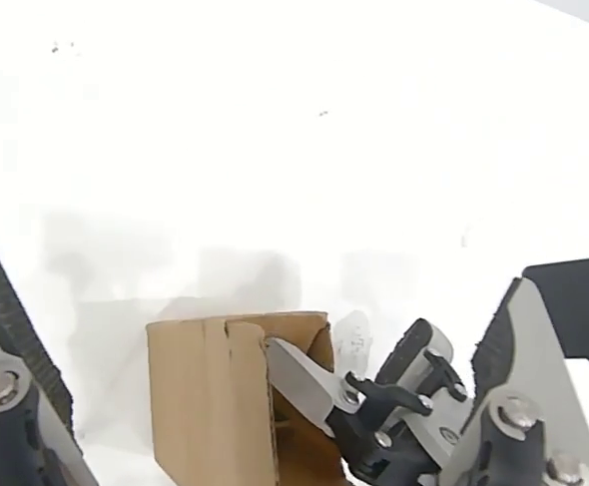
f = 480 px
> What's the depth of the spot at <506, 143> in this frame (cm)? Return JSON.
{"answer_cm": 43.5}
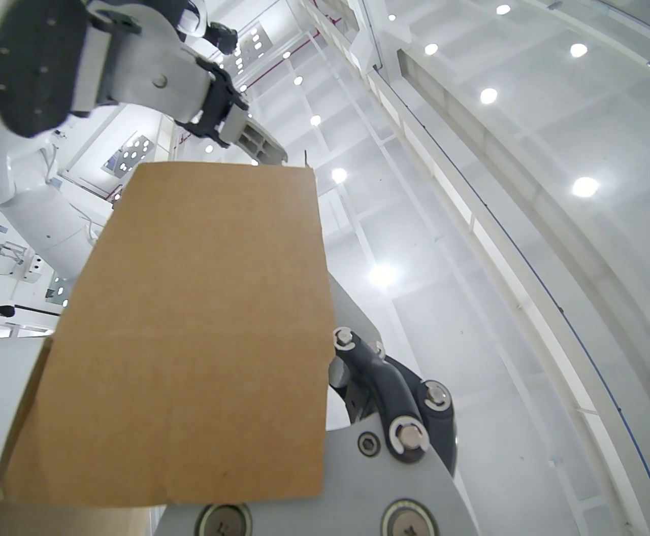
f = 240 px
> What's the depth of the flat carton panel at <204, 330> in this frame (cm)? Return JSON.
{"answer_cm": 6.2}
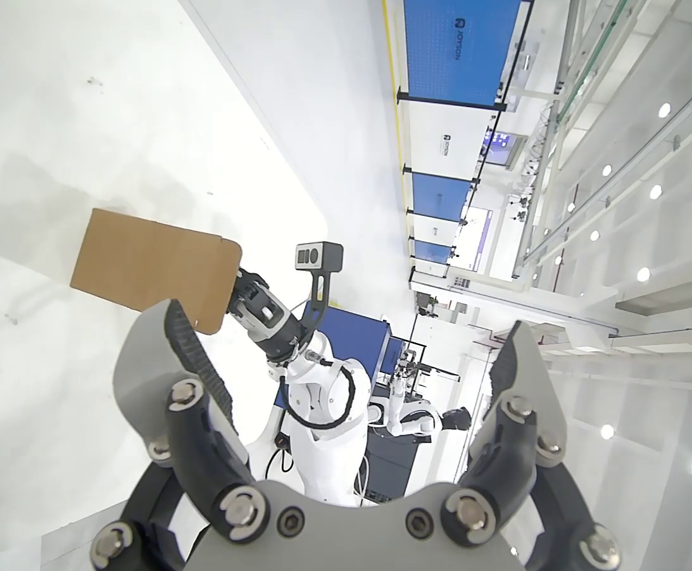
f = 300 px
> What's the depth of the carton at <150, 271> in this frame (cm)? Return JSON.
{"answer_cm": 26.0}
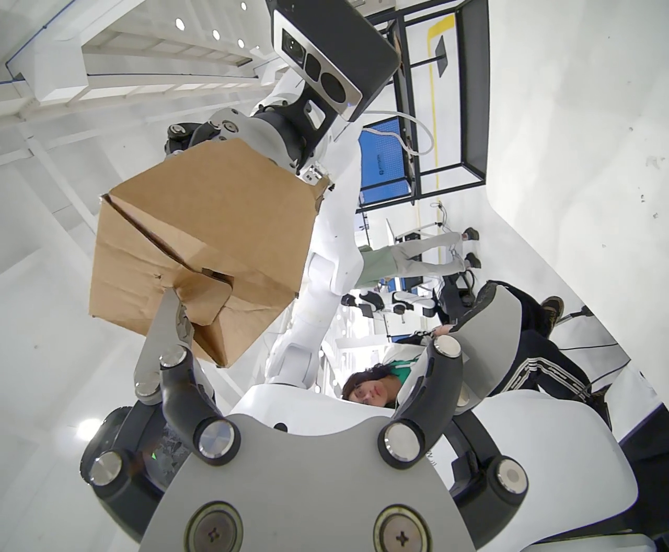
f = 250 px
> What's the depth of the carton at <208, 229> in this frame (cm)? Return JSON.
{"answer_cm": 10.2}
